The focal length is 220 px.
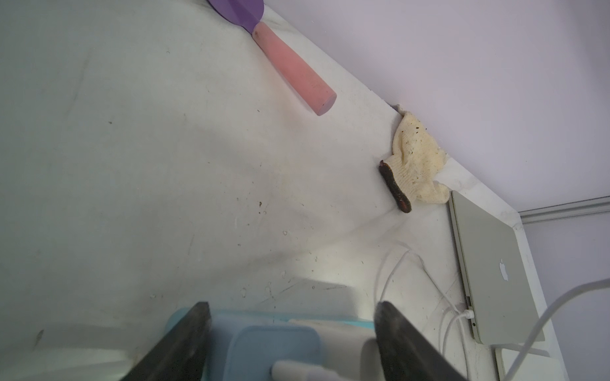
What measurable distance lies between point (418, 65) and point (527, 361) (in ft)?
1.600

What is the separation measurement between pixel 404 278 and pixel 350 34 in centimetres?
29.7

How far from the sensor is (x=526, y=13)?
0.270m

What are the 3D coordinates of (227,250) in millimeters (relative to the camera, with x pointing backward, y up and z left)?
(-155, -39, 55)

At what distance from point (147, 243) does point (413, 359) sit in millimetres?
141

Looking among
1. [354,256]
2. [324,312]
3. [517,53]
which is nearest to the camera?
[324,312]

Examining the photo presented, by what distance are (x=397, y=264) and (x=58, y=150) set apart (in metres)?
0.303

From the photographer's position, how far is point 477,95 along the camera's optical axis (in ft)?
1.199

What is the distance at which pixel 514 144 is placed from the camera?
0.455 metres

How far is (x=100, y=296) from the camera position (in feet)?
0.364

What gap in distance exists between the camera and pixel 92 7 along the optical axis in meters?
0.145

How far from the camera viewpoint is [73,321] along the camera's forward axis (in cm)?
10.3

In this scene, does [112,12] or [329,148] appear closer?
[112,12]

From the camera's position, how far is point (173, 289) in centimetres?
13.0

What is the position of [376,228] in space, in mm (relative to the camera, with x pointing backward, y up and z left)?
(-262, -41, -83)

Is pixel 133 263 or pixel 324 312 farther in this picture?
pixel 324 312

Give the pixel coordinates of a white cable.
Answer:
(458,317)

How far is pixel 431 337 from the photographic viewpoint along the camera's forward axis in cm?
26.7
